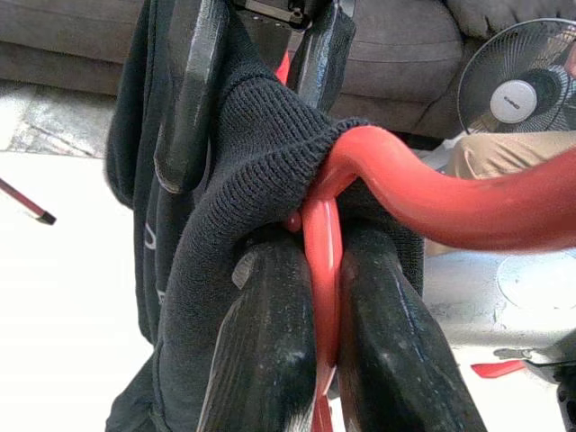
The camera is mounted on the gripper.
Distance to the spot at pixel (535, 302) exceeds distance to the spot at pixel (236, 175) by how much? 13.9 cm
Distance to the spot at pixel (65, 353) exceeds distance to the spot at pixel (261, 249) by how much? 66.3 cm
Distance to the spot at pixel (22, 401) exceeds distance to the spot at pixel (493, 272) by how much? 45.3 cm
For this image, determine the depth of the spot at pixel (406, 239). 8.9 cm
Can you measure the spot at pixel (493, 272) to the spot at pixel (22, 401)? 83.5 cm
